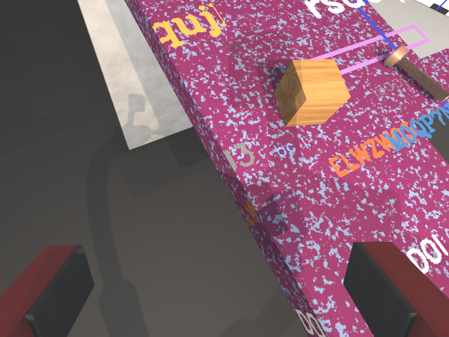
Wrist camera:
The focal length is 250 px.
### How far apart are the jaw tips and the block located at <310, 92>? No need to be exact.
11 centimetres

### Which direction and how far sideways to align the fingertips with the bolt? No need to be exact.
15 centimetres to the right

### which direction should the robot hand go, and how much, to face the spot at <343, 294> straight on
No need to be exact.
7 centimetres to the right, then 4 centimetres down

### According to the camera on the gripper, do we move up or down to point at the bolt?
up

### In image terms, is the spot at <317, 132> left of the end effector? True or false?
false

